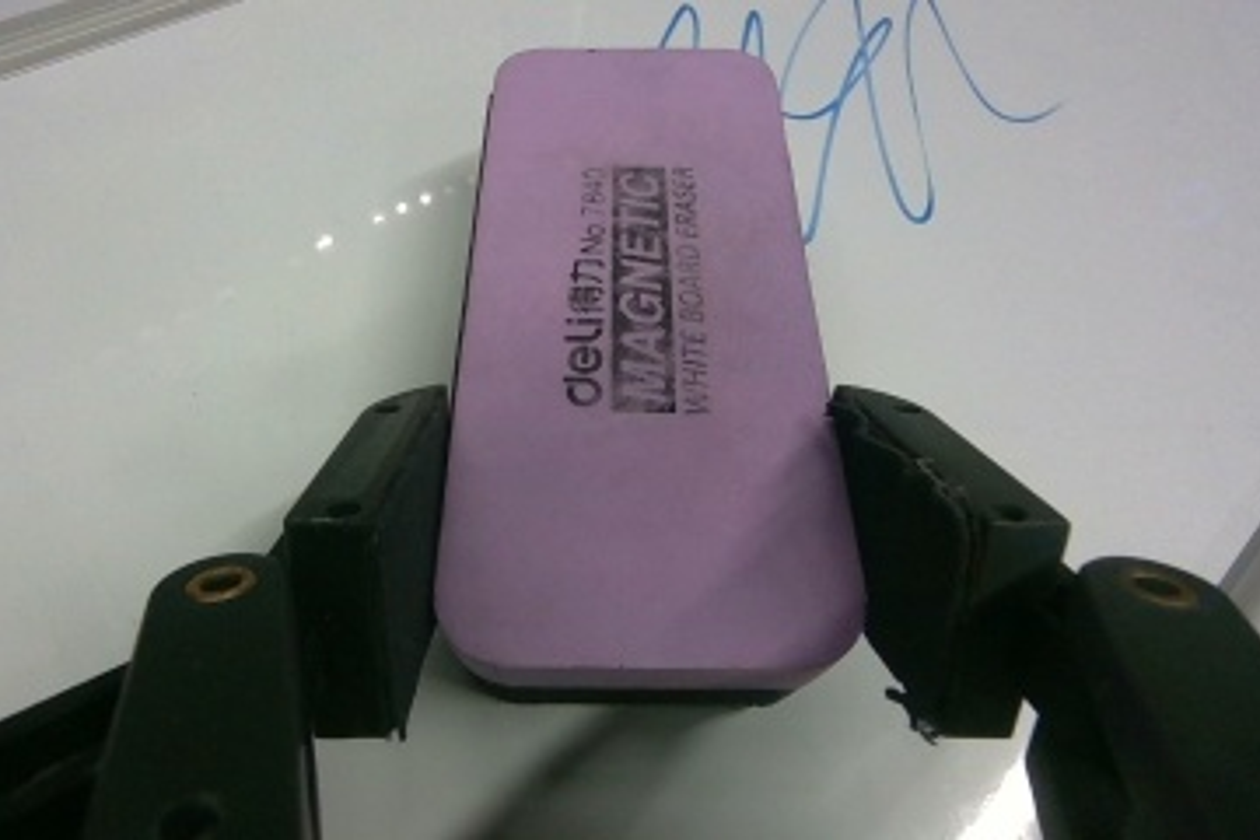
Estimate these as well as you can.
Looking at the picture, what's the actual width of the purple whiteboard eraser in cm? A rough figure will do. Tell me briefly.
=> 4 cm wide.
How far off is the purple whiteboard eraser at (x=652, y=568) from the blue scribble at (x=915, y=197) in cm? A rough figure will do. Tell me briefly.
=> Estimated: 13 cm.
